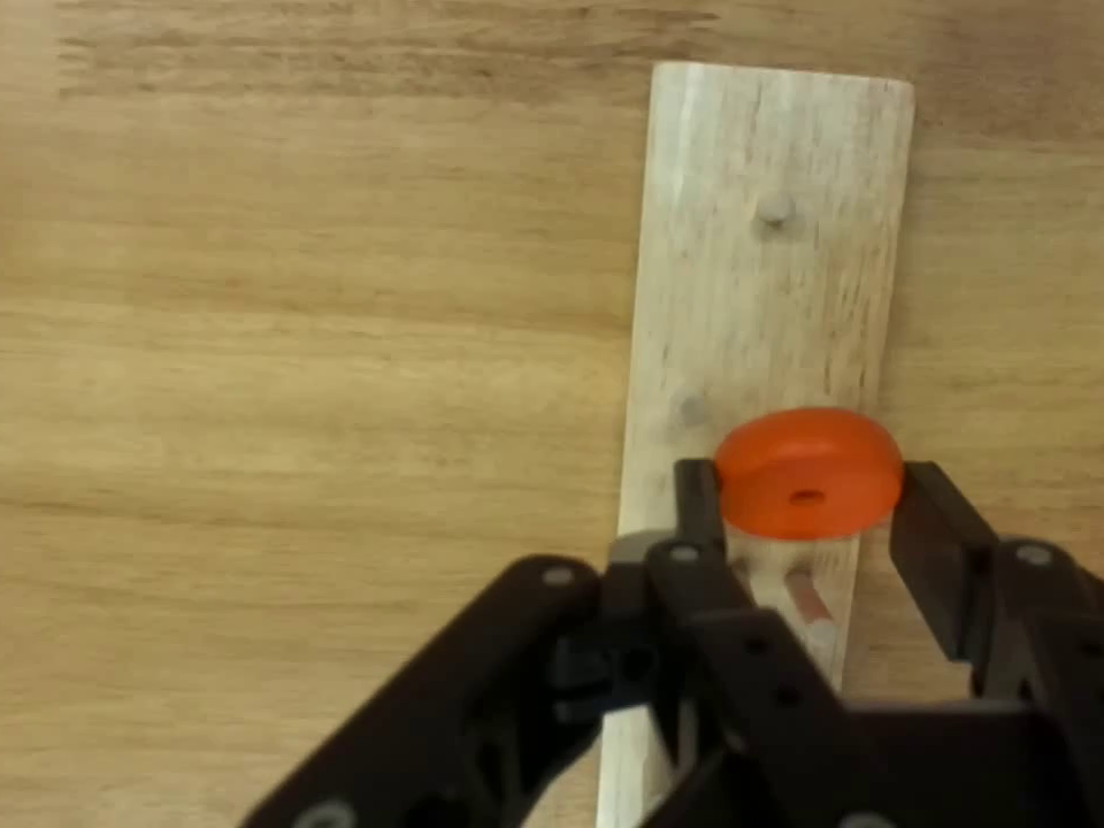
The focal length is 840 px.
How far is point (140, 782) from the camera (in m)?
0.203
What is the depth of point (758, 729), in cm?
8.3
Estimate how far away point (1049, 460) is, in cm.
19.7
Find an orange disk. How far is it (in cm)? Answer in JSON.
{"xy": [810, 464], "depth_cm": 15.2}
